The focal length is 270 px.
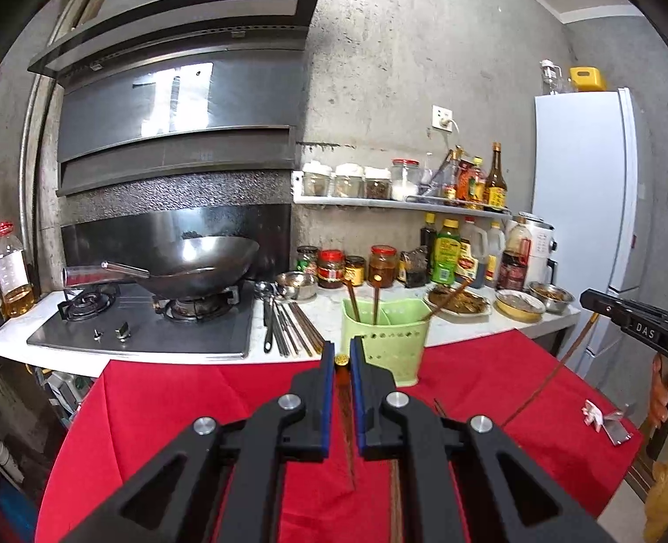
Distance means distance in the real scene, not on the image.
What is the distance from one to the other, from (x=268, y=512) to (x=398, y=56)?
109.9cm

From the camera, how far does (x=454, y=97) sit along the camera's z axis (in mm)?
808

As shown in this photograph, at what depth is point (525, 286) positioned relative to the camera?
0.85 metres

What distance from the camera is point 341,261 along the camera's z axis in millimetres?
862

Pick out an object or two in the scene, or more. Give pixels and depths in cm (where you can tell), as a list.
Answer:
- wok (199, 265)
- red tablecloth (173, 410): 33.0 cm
- stove (142, 335): 50.2 cm
- green utensil holder (390, 340): 40.3 cm
- white worktop (15, 335)
- crumpled wrapper (603, 421)

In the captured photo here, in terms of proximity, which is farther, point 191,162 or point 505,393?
point 191,162

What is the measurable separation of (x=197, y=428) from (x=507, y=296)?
91.6 cm

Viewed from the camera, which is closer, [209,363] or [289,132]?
[209,363]

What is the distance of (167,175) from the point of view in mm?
674

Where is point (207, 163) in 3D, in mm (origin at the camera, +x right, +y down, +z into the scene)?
(-372, -322, 696)

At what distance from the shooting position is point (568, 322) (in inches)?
28.55

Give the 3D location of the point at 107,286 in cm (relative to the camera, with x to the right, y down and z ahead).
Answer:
(-72.3, 3.7, 63.9)

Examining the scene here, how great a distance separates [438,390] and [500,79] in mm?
1267

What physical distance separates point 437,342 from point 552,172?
3.279ft

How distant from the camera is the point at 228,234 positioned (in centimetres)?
81.6

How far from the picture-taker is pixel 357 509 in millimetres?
218

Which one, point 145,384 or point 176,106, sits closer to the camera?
point 145,384

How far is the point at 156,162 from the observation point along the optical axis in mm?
658
